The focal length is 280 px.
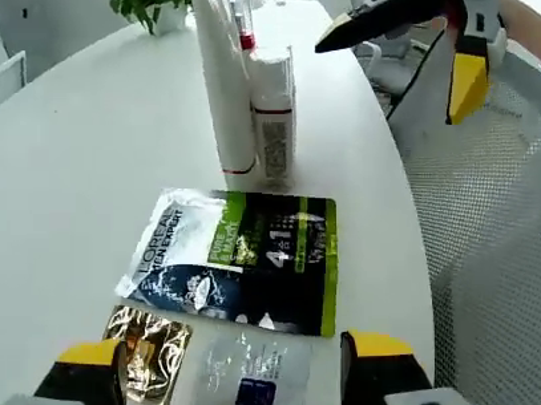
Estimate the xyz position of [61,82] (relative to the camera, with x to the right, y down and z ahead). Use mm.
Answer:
(-602, -369, 609)

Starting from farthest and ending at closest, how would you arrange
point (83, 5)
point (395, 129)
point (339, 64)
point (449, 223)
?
point (83, 5), point (339, 64), point (395, 129), point (449, 223)

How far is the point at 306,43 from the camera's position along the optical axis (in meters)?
0.621

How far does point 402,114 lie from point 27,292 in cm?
45.9

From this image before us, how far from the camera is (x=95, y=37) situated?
6.741ft

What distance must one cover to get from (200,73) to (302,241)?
41.4 cm

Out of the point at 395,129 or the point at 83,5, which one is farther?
the point at 83,5

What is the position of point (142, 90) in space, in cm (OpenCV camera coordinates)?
(-22.7, -20.9, 44.9)

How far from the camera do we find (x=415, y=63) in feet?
5.368

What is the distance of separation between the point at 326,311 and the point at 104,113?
45.0 centimetres

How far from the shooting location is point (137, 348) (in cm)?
15.6

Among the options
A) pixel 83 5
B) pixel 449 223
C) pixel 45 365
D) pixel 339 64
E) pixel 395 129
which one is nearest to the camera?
pixel 45 365

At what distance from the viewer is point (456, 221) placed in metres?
0.204

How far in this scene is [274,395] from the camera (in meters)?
0.140

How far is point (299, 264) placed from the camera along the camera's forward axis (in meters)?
0.202

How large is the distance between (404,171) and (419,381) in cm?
24.5

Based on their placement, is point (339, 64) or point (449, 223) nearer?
point (449, 223)

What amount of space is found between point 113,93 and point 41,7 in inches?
117.24

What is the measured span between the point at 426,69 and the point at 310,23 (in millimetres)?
729

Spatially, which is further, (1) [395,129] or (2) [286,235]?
(1) [395,129]

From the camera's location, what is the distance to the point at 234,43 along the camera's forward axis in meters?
0.157

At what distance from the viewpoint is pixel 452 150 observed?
0.227 metres

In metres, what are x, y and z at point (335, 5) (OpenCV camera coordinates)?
(0.623, -1.647, 1.914)
